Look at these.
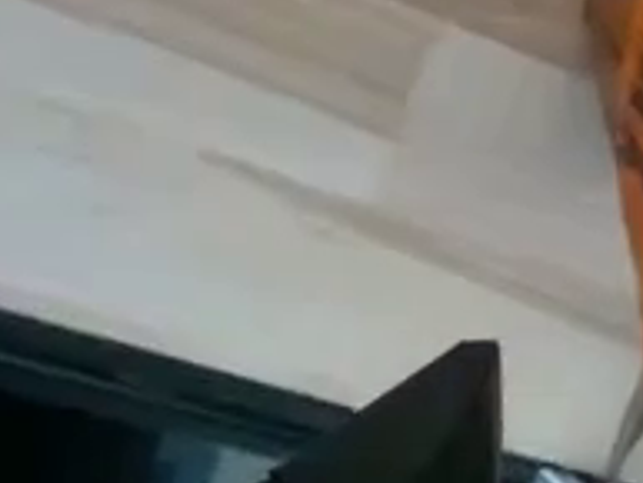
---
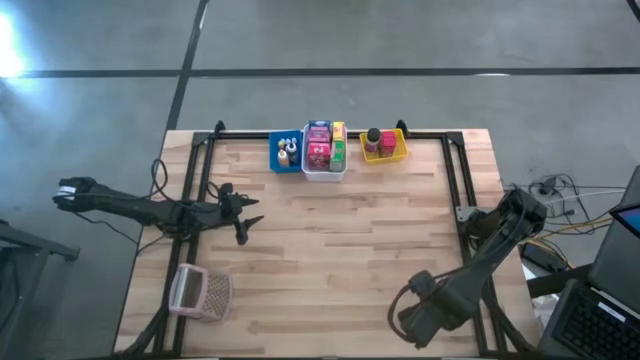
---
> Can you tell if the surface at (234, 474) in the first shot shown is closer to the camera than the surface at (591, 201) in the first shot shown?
Nope.
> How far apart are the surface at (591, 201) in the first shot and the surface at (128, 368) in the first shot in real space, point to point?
11.2 centimetres.
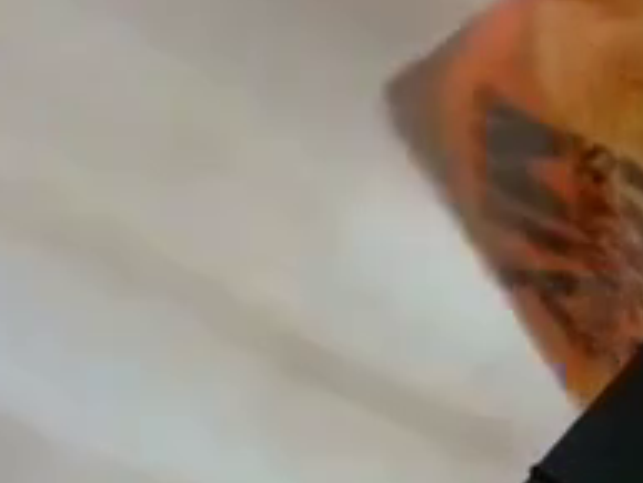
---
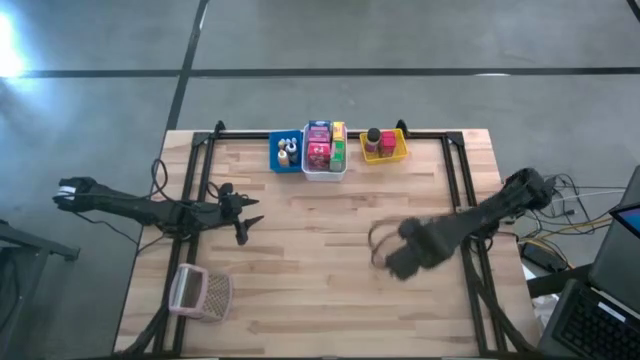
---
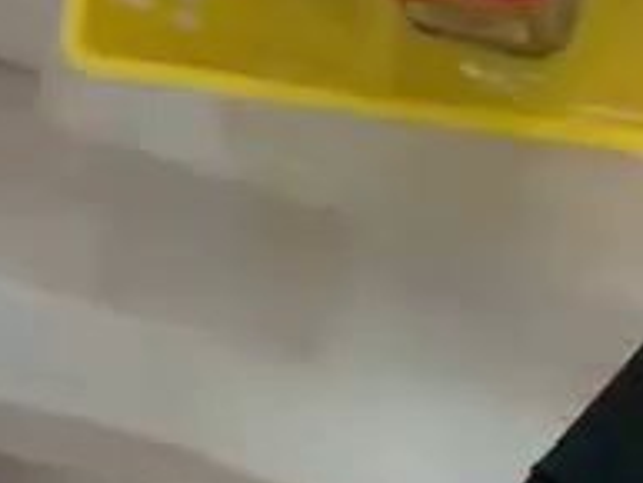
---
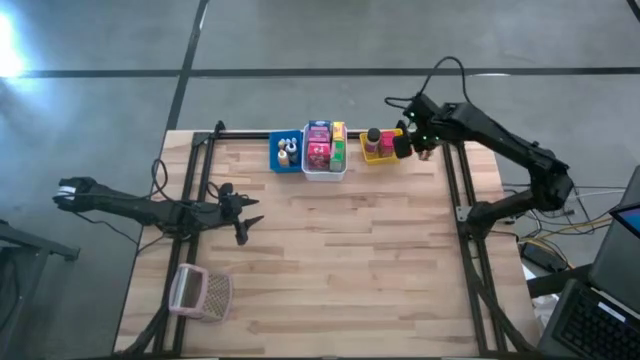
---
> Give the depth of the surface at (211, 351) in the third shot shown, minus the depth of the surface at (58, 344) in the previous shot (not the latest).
-5.7 centimetres.
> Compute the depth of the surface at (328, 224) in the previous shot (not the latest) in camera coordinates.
30.7 centimetres.
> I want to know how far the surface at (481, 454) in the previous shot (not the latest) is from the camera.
29.6 centimetres.
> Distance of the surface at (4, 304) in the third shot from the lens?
26.4 centimetres.
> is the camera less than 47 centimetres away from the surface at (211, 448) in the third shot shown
Yep.
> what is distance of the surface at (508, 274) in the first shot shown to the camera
24.4 centimetres.
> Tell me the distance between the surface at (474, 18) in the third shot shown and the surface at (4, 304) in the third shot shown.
12.1 centimetres.
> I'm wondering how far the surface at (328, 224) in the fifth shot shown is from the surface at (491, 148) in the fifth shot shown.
4.9 centimetres.
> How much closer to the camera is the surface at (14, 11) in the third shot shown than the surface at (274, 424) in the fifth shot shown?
6.7 centimetres.
